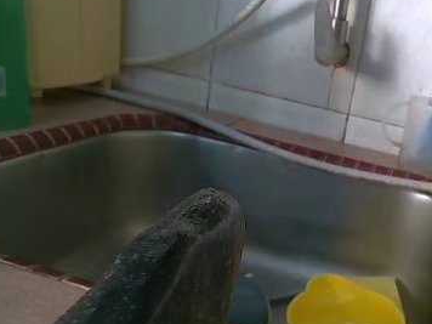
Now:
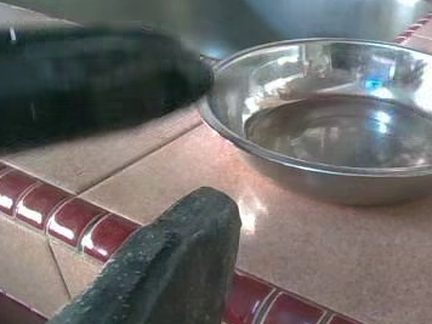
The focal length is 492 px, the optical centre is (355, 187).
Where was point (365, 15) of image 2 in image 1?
[367, 210]
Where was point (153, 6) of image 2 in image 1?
[104, 187]
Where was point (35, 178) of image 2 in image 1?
out of view
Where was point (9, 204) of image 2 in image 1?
out of view
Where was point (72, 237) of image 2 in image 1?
out of view
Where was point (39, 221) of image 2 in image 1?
out of view
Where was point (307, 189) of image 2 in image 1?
out of view
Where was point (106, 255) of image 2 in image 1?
out of view
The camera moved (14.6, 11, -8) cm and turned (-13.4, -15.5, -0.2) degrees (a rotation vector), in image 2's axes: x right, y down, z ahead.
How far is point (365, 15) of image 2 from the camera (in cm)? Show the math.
Same point in image 1: (367, 210)
Lens distortion: small
Corrected for the turn = (367, 210) rotated by (13.4, 15.5, 0.2) degrees = (507, 92)
Disparity in x = 507 - 365 = 142 px
Pixels from centre = 507 - 355 = 152 px
Depth = (focal length * move right - pixels from centre * move ahead) / disparity = (492 * 14.6 - 152 * (-8)) / 142 = (7183.2 - (-1216)) / 142 = 8399.2 / 142 = 59.1 cm
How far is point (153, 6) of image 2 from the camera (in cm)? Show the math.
Same point in image 1: (104, 187)
Lens distortion: small
Corrected for the turn = (104, 187) rotated by (13.4, 15.5, 0.2) degrees = (251, 74)
Disparity in x = 251 - 153 = 98 px
Pixels from centre = 251 - 355 = -104 px
Depth = (focal length * move right - pixels from centre * move ahead) / disparity = (492 * 14.6 - (-104) * (-8)) / 98 = (7183.2 - 832) / 98 = 6351.2 / 98 = 64.8 cm
